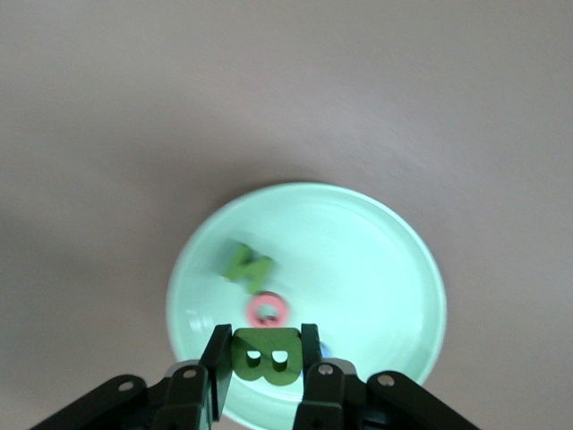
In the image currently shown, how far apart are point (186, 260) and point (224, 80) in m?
0.13

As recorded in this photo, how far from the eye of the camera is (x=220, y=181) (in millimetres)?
258

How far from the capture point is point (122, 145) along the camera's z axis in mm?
254

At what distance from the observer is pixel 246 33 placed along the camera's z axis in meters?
0.24

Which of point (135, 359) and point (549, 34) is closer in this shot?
point (549, 34)

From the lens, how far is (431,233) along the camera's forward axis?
0.26m

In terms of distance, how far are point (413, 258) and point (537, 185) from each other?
0.11 metres

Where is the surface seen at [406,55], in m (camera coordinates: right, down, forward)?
(0.082, -0.112, 0.240)

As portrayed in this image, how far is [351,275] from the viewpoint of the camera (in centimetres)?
26.5

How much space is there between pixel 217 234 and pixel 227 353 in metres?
0.12

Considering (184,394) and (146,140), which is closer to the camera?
(184,394)

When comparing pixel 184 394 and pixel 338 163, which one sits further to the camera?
pixel 338 163

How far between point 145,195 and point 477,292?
267 millimetres

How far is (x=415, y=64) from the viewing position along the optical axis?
24.0 cm

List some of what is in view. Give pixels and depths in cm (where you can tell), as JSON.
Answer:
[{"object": "pink-red ring letter", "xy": [268, 311]}, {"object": "light green letter", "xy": [247, 268], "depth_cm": 25.9}]

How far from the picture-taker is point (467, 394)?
28.4cm

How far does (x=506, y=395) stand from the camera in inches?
11.13

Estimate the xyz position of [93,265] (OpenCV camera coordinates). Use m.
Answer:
(-0.154, 0.039, 0.271)
